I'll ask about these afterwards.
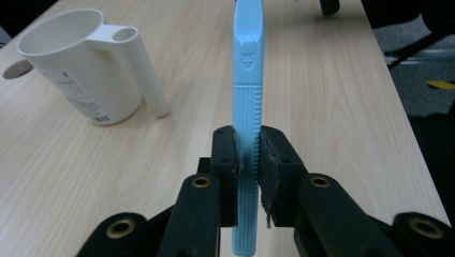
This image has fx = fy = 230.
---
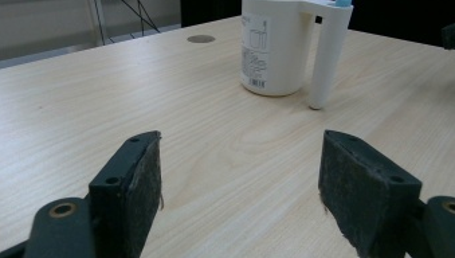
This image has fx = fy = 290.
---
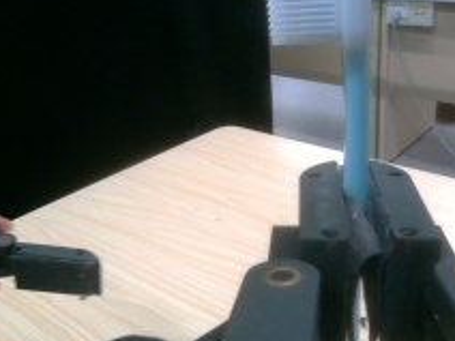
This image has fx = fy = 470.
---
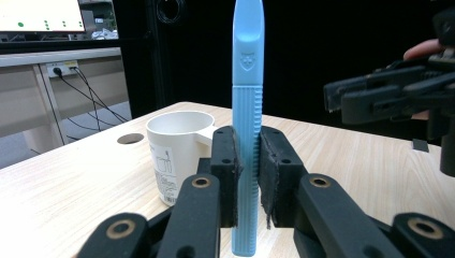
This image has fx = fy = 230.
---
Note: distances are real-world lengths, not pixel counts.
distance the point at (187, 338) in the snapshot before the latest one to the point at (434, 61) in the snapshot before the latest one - 141.8 cm
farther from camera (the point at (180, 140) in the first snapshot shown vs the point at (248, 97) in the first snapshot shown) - The point at (180, 140) in the first snapshot shown
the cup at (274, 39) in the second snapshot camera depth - 27.5 cm
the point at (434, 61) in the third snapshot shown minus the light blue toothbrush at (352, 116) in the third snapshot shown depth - 137.5 cm
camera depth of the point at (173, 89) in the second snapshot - 32.5 cm
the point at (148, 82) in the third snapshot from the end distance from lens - 33.7 cm
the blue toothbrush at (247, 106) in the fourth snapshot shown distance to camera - 8.5 cm
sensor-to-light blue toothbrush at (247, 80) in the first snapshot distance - 8.3 cm
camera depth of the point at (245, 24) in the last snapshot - 8.1 cm
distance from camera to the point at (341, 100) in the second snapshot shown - 31.4 cm
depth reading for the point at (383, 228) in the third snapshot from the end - 7.3 cm
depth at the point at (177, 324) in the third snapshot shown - 35.3 cm
